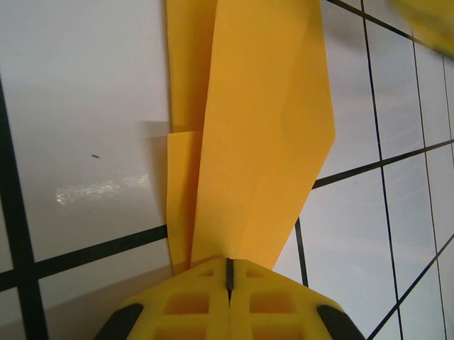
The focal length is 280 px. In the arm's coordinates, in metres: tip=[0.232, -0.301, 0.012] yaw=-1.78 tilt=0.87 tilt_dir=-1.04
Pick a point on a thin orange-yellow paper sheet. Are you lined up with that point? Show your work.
Thin orange-yellow paper sheet: pixel (189, 17)
Going straight down, the gripper lands at: (219, 270)
Error right in the image ≈ -0.015 m
Error up in the image ≈ 0.085 m
Image right, in the arm's axes = (cos(yaw), sin(yaw)) = (cos(-1.78), sin(-1.78)) = (-0.208, -0.978)
Image up, in the arm's axes = (-sin(yaw), cos(yaw)) = (0.978, -0.208)
Move = error right × image right + error up × image up = -0.015 × (-0.208, -0.978) + 0.085 × (0.978, -0.208) = (0.086, -0.003) m
Goal = tip + move = (0.232, -0.301) + (0.086, -0.003) = (0.318, -0.304) m
Length of the move = √(0.086² + (-0.003)²) = 0.086 m
Lined up (within 0.02 m)? 0.086 ≥ 0.02, so no
